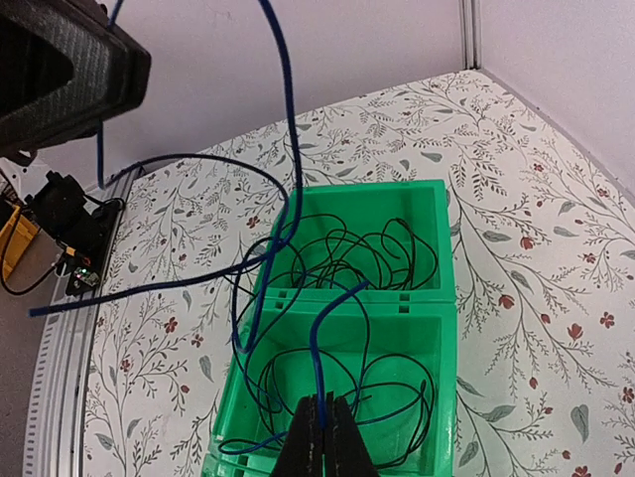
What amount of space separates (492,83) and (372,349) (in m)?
0.51

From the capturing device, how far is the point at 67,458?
0.26m

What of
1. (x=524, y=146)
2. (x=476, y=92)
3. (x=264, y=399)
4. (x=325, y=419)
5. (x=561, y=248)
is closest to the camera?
(x=325, y=419)

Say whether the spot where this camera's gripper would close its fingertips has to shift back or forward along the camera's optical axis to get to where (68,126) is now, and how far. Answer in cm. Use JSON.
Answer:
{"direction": "back", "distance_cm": 2.0}

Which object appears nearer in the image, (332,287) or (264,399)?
(264,399)

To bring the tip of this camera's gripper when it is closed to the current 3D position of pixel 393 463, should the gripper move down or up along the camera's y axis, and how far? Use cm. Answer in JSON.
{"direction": "down", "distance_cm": 12.1}

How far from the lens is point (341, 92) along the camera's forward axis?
62.3 cm

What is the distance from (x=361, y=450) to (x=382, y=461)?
0.662 ft

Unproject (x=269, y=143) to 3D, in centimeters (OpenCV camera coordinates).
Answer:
(-8.1, -15.1, 53.6)

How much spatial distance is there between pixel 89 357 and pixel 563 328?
1.737ft

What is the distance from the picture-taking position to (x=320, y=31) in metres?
0.53

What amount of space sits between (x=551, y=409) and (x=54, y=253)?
2.545ft

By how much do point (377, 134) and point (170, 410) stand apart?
0.44 metres

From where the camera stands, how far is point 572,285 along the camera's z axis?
0.856 feet

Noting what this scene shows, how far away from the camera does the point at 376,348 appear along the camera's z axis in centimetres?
26.6

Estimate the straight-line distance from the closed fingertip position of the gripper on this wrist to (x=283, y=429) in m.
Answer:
0.19

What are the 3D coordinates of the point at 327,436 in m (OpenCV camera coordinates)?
(0.002, 0.049, 0.073)

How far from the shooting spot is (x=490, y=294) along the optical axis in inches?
11.17

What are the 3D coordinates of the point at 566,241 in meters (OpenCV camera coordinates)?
(0.260, 0.006, 0.291)

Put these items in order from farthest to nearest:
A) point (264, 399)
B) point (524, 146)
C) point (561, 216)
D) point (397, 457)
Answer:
point (524, 146), point (561, 216), point (264, 399), point (397, 457)

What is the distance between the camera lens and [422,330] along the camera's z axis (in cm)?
22.5

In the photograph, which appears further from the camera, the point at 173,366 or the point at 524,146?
the point at 524,146

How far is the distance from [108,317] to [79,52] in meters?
0.42

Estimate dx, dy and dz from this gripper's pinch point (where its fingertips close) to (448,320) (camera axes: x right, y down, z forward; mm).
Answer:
(81, 1, 107)

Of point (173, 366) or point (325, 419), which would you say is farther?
point (173, 366)

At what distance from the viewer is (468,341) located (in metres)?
0.26

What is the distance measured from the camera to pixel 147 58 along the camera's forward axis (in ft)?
0.23
